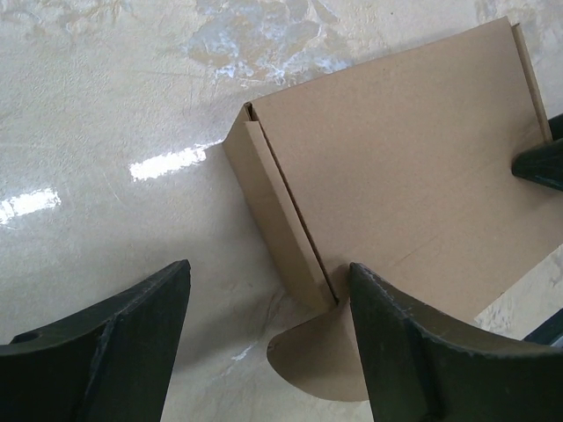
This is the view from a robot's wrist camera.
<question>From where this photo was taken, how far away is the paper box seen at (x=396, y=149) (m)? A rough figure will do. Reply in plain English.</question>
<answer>The camera is 0.16 meters from the paper box seen at (x=396, y=149).</answer>
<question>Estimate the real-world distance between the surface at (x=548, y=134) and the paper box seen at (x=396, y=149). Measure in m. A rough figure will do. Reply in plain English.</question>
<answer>Estimated: 0.12 meters.</answer>
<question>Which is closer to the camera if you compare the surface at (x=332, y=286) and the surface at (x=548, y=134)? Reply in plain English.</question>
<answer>Looks like the surface at (x=332, y=286).</answer>
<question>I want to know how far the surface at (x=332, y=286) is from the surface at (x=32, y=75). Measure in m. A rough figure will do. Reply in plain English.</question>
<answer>Around 0.16 meters, point to point.</answer>
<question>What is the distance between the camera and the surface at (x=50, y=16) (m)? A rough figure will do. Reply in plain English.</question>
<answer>The depth is 0.15 meters.</answer>
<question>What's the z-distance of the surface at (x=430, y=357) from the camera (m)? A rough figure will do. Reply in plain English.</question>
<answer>Depth: 0.07 meters.</answer>
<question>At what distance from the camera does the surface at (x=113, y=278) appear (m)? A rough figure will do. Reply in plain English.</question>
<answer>Around 0.16 meters.</answer>
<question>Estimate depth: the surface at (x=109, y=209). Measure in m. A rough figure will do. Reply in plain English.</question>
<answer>About 0.16 meters from the camera.</answer>
